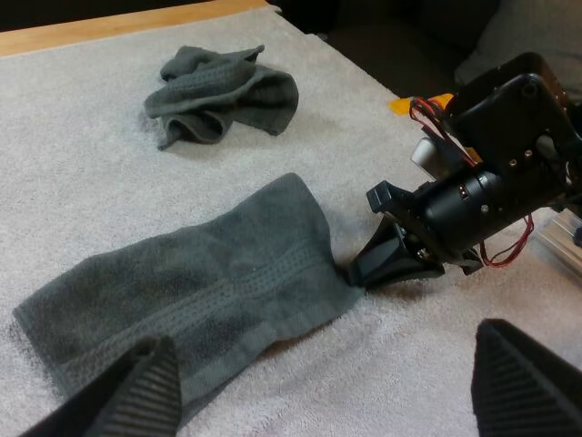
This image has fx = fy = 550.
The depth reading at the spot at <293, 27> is 836mm.
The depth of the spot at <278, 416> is 406mm.
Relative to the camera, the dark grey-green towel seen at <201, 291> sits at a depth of 459mm.
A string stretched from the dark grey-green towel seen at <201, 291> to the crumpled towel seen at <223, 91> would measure 244mm.
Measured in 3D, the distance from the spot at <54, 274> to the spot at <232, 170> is 205mm.
